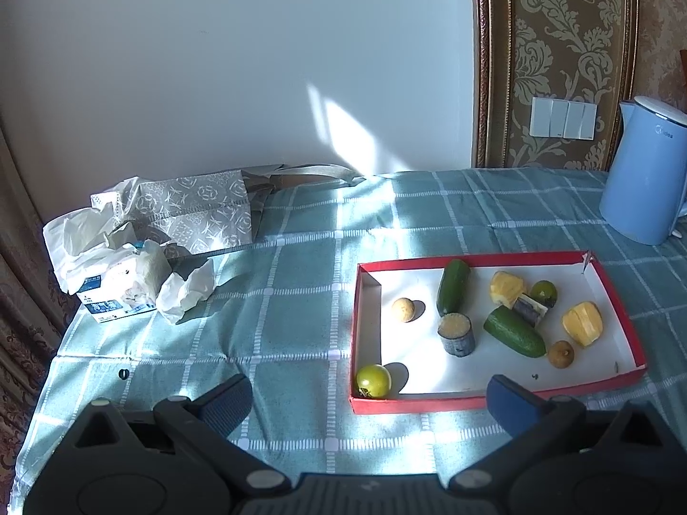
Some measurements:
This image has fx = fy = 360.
Q: If you measured from the camera, would the red-walled tray at column 438, row 380 or the blue kettle be closer?
[a] the red-walled tray
[b] the blue kettle
A: a
Q: How wide is the green tomato at column 374, row 378 from the gripper's point of view?
[a] 33 mm
[b] 50 mm
[c] 76 mm
A: a
Q: How far is the blue kettle at column 644, row 200 from the green tomato at column 374, row 378?
[a] 512 mm
[b] 720 mm
[c] 1013 mm
[d] 1426 mm
A: a
